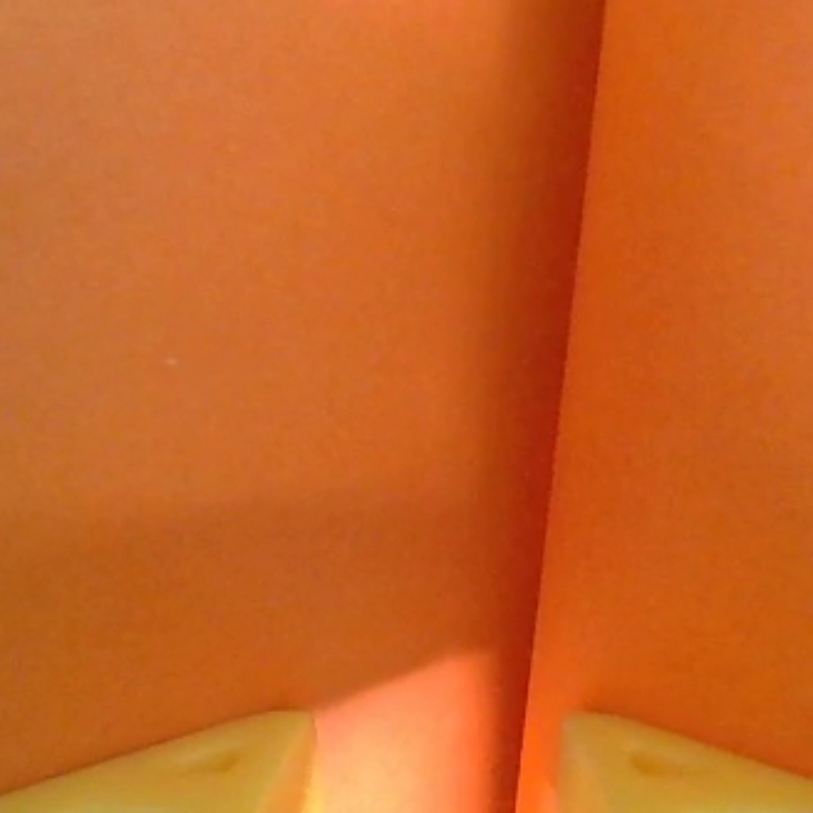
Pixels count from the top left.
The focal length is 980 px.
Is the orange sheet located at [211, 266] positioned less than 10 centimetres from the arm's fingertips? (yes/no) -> yes
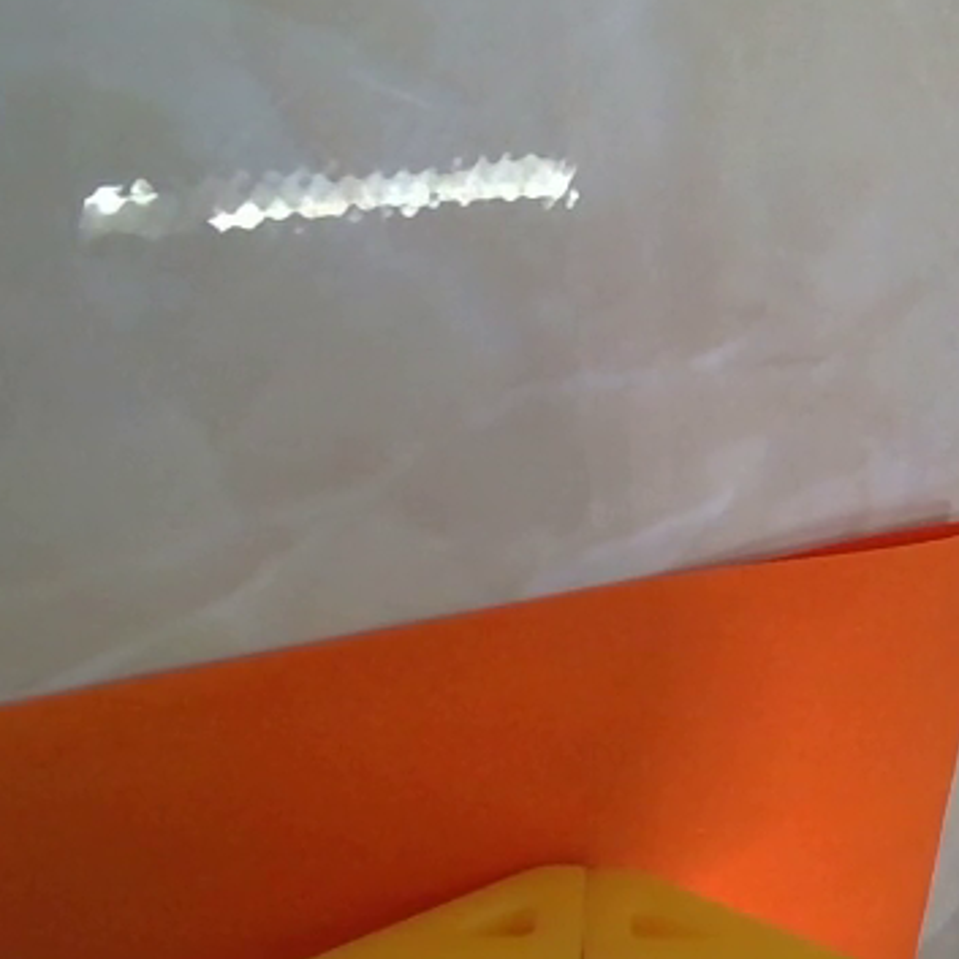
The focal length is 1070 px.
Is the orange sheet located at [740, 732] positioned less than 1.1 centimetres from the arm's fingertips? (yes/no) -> no
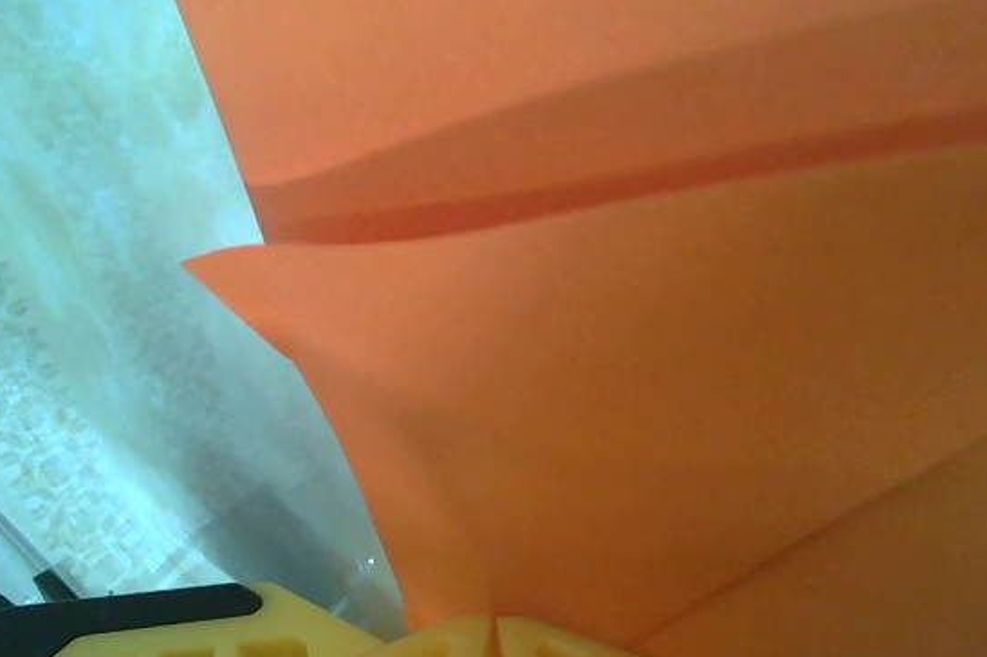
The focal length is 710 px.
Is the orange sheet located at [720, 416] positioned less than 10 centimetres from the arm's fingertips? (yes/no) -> yes
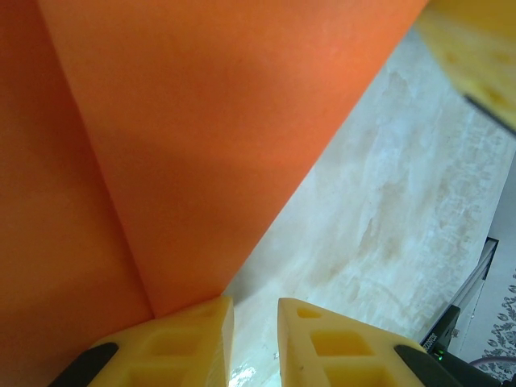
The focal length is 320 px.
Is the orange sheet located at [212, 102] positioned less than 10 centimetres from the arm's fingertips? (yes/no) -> yes
